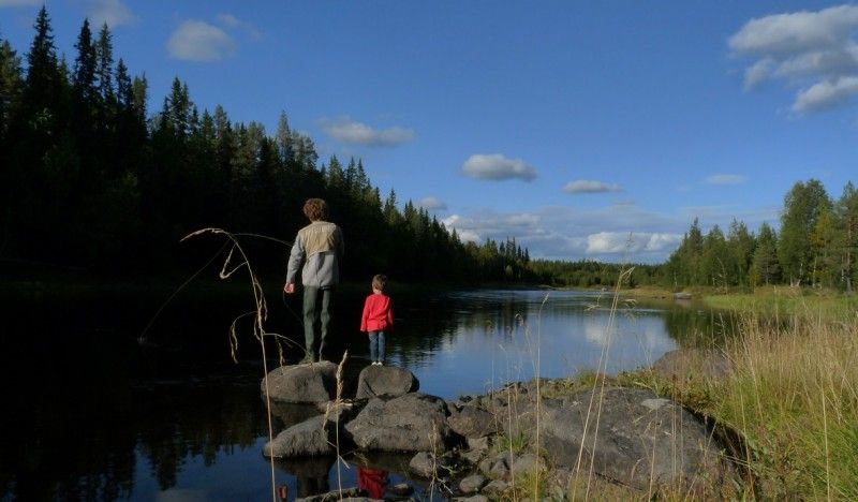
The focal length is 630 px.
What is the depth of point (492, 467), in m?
6.473
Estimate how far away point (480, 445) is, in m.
7.506
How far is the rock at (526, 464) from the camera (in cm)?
625.6
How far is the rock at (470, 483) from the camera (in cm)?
603.5
